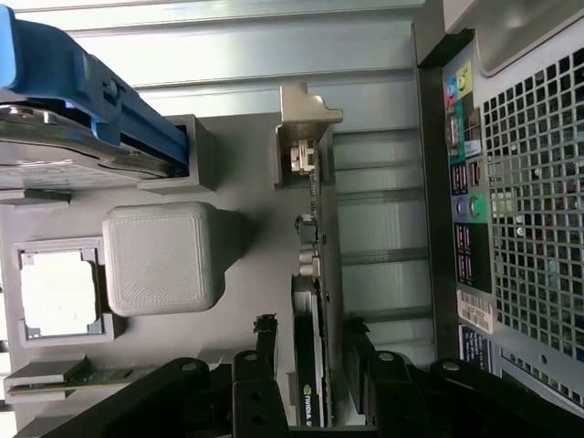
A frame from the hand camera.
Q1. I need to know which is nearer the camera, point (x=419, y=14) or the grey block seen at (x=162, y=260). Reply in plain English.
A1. Going with the grey block seen at (x=162, y=260).

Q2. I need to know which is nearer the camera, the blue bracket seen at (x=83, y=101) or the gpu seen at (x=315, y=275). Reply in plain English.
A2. Going with the blue bracket.

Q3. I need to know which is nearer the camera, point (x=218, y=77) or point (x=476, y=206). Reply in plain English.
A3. Going with point (x=476, y=206).

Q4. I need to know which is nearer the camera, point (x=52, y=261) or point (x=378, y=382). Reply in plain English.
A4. Going with point (x=378, y=382).

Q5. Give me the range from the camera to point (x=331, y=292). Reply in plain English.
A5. About 24 cm from the camera.

